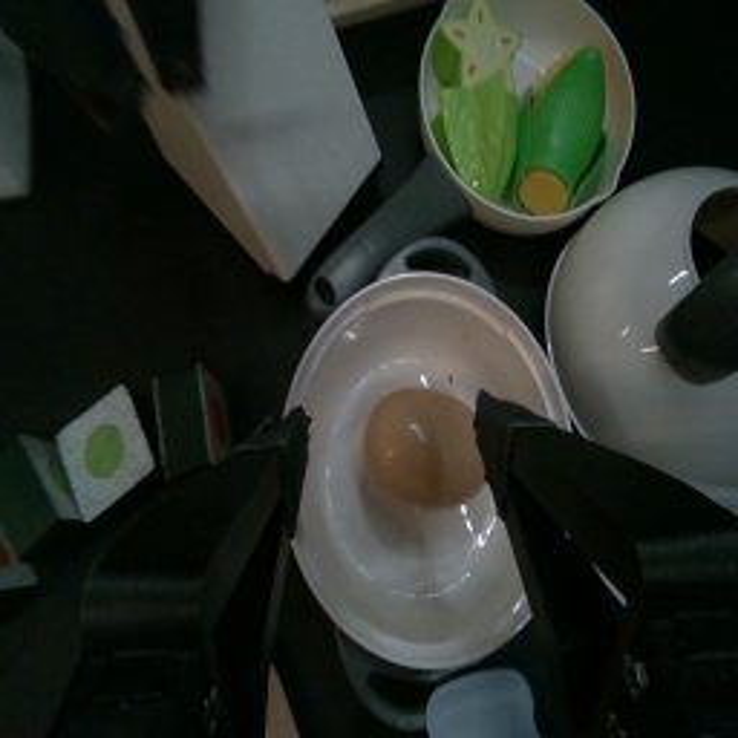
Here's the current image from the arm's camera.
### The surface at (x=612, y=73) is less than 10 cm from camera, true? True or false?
False.

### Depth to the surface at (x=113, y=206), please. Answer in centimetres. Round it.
26 cm.

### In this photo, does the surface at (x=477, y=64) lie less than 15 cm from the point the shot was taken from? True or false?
False.

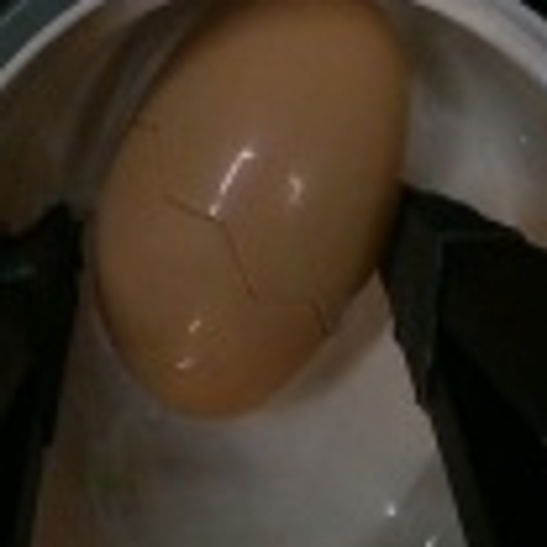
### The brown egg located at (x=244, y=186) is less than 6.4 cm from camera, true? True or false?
False.

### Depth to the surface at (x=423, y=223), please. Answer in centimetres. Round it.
13 cm.

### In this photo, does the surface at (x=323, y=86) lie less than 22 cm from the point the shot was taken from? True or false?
True.

